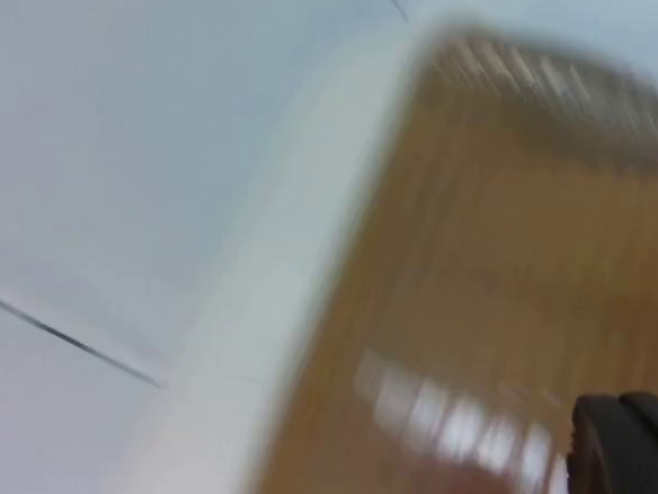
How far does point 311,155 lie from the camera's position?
592mm

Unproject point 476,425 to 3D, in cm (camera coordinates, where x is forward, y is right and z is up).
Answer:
(42.7, 9.1, -11.1)

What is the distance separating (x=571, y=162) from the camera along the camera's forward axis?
488 millimetres

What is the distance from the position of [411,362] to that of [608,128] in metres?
0.215

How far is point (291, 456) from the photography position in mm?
485

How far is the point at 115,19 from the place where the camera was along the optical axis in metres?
0.431

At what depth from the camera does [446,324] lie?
474mm

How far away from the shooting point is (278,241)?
0.581 meters

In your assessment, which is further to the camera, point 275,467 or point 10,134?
point 275,467

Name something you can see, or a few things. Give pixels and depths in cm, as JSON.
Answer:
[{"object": "amber lid", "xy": [489, 310], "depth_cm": 46.2}]

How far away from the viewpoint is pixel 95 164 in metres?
0.442

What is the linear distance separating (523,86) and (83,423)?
407mm

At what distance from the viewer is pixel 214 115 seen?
19.89 inches

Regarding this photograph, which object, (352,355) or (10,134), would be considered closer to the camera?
(10,134)

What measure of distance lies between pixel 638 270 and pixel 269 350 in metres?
0.273

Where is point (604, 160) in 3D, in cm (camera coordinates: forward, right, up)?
(47.5, 18.9, 5.9)

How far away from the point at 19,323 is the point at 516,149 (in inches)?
14.19
